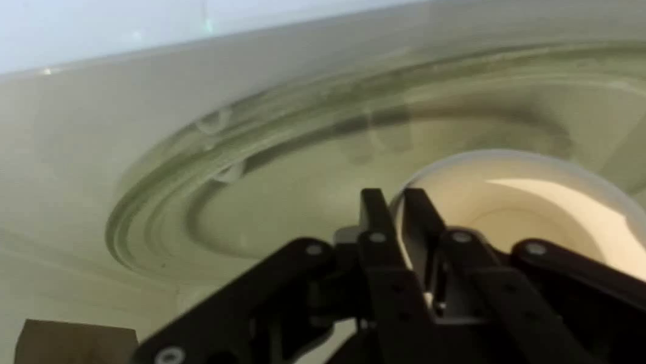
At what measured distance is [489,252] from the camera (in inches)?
4.76

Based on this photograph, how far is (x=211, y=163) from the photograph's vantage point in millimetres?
134

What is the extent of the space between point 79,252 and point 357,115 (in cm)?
16.0

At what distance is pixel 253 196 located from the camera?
17.2 centimetres

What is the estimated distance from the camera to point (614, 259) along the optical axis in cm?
17.2

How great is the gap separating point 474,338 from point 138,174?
109 millimetres

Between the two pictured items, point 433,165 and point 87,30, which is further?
point 433,165

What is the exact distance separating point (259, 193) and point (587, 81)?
115 millimetres

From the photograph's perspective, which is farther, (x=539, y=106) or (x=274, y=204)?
(x=274, y=204)

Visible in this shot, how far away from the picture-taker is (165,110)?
12.0 centimetres

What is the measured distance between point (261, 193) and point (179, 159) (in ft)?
0.146

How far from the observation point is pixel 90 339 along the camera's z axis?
22.3 cm

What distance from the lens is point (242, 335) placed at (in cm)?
9.0

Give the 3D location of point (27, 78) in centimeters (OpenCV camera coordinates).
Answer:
(-6.8, -2.4, 10.1)

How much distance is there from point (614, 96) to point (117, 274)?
9.72 inches

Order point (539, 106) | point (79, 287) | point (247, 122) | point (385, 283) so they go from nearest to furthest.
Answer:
point (385, 283), point (247, 122), point (539, 106), point (79, 287)

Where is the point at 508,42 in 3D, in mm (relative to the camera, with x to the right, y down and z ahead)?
(47, -35, 113)

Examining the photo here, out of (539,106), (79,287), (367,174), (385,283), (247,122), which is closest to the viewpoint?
(385,283)

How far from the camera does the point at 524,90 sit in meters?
0.137

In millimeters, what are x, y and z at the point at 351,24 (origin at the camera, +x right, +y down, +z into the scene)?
(6, -37, 103)

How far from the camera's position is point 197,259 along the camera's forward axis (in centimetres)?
24.1

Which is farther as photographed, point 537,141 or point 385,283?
point 537,141

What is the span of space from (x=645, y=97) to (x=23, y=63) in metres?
0.183
